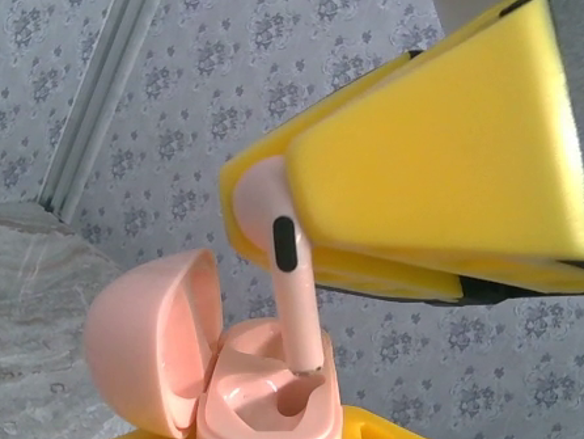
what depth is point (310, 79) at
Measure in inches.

That's 25.5in.

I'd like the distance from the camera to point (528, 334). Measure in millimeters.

Looks like 598mm.

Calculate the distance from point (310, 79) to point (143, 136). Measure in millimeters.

Best guess: 259mm.

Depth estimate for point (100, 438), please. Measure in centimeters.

Estimated at 40.9cm.

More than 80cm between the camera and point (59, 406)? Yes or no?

no

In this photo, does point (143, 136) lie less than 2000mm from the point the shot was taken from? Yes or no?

yes

